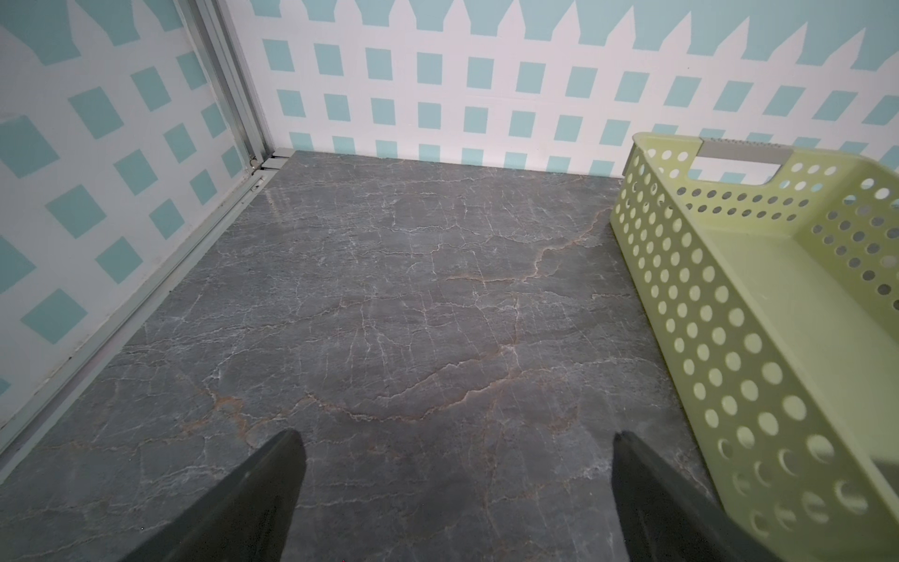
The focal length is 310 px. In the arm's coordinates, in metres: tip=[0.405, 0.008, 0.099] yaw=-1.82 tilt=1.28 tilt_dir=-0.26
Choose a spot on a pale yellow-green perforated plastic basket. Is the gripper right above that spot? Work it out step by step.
Pale yellow-green perforated plastic basket: pixel (763, 268)
Going straight down, the gripper lands at: (442, 523)
Gap right in the picture: about 0.294 m
Gap up in the picture: about 0.179 m
Picture right, in the arm's axes = (cos(yaw), sin(yaw)) = (cos(-1.82), sin(-1.82)) = (-0.247, -0.969)
Picture up, in the arm's axes = (-sin(yaw), cos(yaw)) = (0.969, -0.247)
Move = gap right * picture right + gap up * picture up = 0.294 * (-0.247, -0.969) + 0.179 * (0.969, -0.247) = (0.101, -0.329) m
New position = tip + move = (0.405, 0.008) + (0.101, -0.329) = (0.506, -0.321) m
Length of the move = sqrt(0.101^2 + (-0.329)^2) = 0.344 m
Lined up (within 0.02 m)? 0.344 >= 0.02, so no
